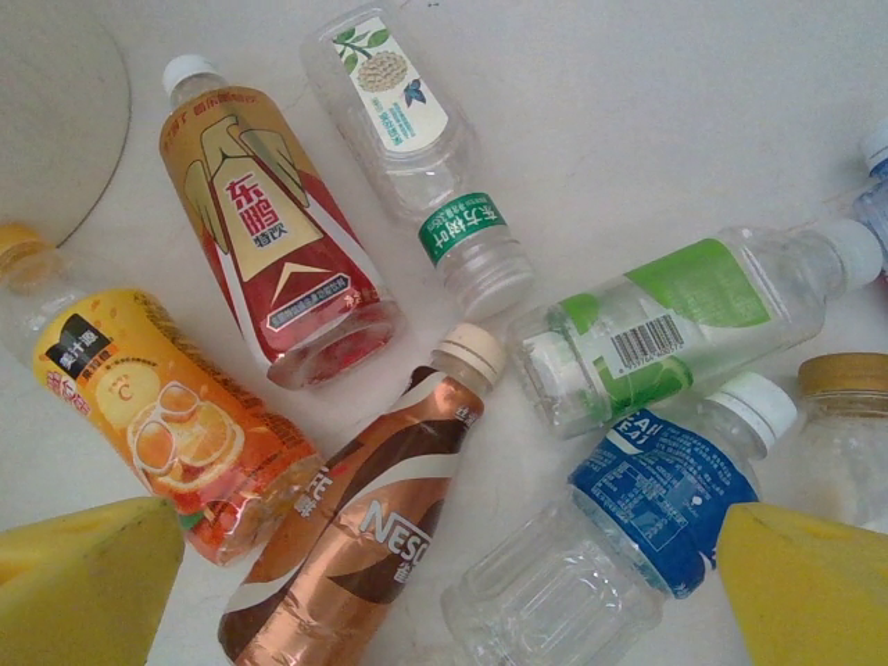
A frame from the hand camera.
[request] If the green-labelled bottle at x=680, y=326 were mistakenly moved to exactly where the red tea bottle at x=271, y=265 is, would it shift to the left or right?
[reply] left
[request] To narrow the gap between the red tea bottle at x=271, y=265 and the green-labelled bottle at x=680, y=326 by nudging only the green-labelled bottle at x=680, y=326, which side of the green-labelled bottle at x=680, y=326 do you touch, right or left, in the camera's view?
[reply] right
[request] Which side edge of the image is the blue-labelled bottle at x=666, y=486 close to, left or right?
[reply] right
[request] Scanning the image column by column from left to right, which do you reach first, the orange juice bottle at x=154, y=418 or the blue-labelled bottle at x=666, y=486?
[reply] the orange juice bottle
